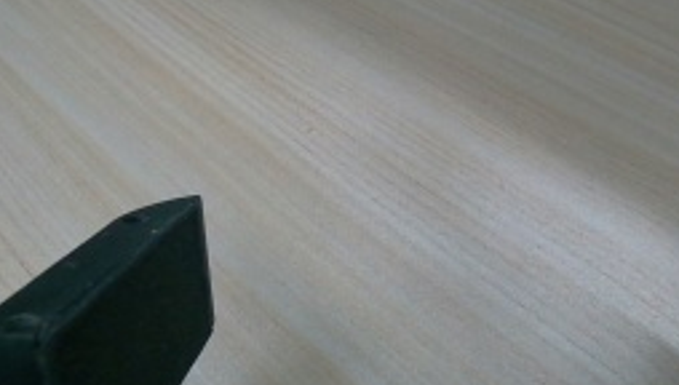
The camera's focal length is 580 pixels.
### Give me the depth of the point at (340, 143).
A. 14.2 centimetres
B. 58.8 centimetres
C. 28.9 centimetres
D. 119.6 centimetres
A

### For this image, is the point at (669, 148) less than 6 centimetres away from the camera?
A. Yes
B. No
B

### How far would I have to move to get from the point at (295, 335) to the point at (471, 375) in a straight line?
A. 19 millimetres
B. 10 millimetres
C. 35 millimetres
C

